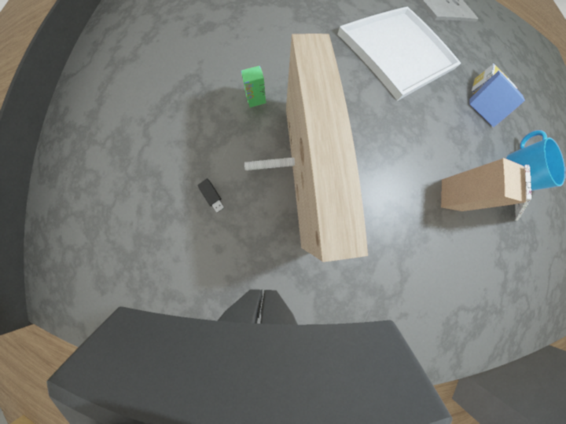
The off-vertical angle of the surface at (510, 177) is 90 degrees.
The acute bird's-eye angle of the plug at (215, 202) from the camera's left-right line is 56 degrees.
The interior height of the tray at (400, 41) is 1.7 centimeters.
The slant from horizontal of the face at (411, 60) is 0 degrees.
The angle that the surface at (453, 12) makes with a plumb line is 90 degrees.
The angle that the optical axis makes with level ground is 85 degrees.
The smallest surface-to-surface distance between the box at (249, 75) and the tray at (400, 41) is 17.8 centimeters.
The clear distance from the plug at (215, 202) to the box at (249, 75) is 11.9 centimeters.
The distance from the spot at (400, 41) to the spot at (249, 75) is 30.8 centimeters.
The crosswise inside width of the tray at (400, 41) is 14.9 centimeters.
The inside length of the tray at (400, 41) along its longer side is 18.0 centimeters.
